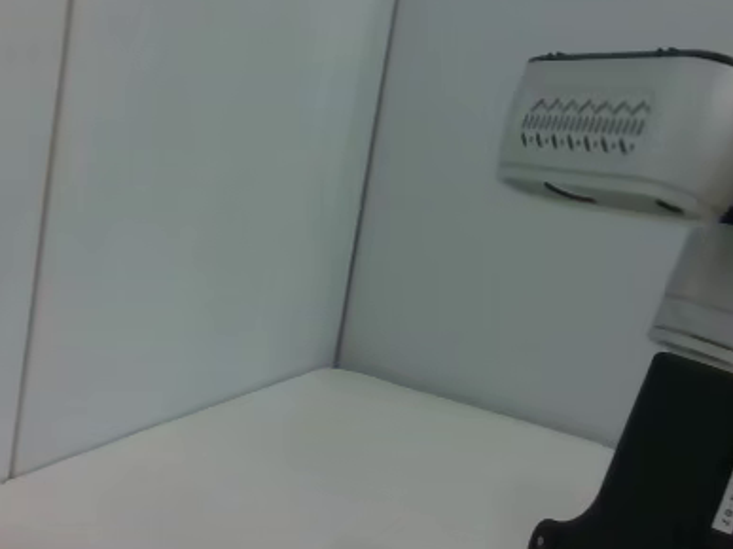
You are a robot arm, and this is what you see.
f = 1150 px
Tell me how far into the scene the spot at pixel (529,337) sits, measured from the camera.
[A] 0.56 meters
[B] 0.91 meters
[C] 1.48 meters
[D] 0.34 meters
[B]
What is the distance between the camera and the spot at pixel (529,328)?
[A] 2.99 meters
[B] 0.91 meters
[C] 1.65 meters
[B]
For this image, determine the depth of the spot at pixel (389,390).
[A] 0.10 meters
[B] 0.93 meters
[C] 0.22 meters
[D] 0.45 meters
[B]
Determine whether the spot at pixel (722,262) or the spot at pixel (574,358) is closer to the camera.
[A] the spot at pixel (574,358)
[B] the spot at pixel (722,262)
[B]
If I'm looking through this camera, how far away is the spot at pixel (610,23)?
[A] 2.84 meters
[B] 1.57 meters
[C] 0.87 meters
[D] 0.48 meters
[C]
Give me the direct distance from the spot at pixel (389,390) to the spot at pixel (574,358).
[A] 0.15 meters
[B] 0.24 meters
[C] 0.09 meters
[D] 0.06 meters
[A]
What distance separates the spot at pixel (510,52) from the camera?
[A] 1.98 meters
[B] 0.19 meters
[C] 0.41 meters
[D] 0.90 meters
[D]
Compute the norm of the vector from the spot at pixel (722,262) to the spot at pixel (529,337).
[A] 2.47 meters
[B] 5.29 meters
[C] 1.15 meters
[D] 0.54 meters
[D]
